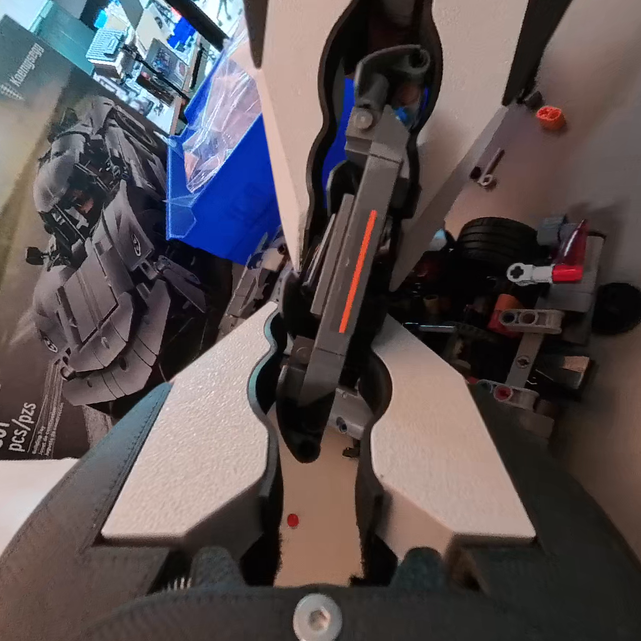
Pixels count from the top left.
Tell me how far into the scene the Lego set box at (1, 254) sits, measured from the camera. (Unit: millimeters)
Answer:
Roughly 291 millimeters.
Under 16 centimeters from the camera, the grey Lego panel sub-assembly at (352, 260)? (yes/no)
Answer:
yes
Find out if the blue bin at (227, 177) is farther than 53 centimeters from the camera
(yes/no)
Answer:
no
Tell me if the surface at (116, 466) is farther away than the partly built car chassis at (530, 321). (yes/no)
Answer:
no
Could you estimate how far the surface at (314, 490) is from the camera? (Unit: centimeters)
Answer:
Looks like 25.4 centimeters.
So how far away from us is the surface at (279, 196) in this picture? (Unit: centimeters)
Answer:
About 14.0 centimeters.
